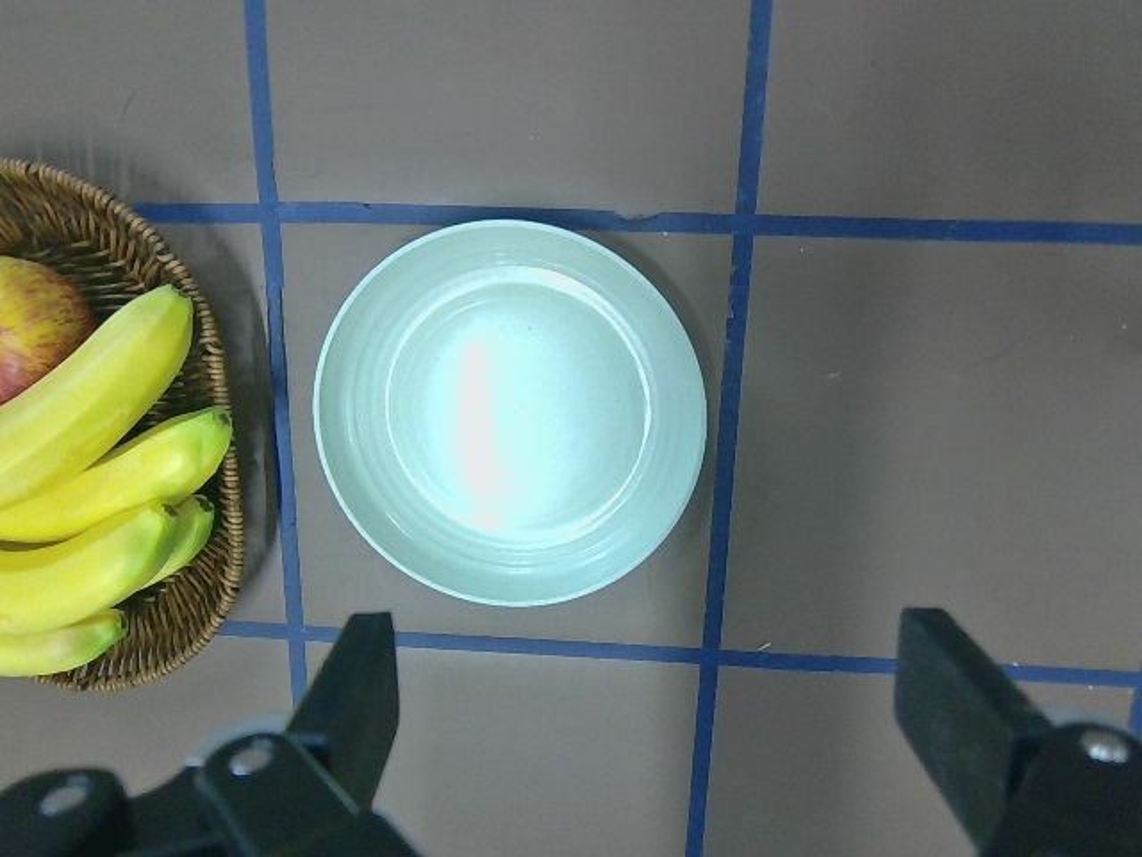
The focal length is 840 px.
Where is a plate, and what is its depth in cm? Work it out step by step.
Pixel: (509, 397)
Edges: (314, 392), (704, 433)
Span in the image = sqrt((704 - 314)^2 + (433 - 392)^2) = 392 px
Real span ≈ 19.6 cm
Depth = focal length * real span / span in the image = 840 * 19.6 / 392 = 42.0 cm
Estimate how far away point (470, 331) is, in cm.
42.3
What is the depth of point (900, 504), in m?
0.44
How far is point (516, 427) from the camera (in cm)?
43.5
